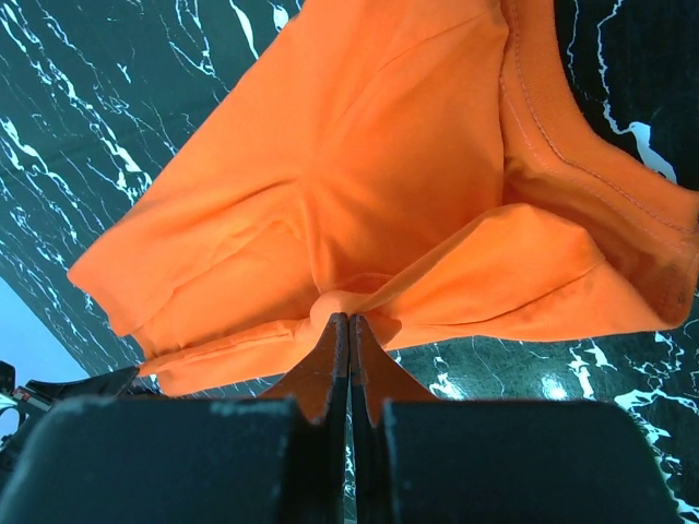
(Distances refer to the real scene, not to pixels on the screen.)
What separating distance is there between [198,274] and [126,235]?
88mm

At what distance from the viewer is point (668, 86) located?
187 millimetres

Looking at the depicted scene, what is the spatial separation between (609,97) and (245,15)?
0.21 metres

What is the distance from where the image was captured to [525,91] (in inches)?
7.89

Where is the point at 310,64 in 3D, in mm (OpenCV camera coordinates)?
(-25, -118, 250)

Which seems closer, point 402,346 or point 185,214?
point 402,346

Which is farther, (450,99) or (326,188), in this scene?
(326,188)

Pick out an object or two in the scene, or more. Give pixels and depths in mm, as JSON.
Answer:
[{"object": "orange cloth", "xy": [360, 164], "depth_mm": 267}]

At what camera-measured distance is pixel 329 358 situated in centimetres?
10.0

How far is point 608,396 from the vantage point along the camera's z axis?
0.29m

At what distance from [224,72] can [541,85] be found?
0.673 feet

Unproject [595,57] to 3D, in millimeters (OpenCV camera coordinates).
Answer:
(110, -96, 193)

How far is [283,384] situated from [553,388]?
27.6 centimetres

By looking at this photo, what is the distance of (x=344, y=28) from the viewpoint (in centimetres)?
22.8

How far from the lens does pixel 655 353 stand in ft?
0.84

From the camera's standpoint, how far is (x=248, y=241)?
36.8 cm

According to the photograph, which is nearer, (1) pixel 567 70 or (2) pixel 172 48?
(1) pixel 567 70

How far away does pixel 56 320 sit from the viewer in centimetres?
71.0
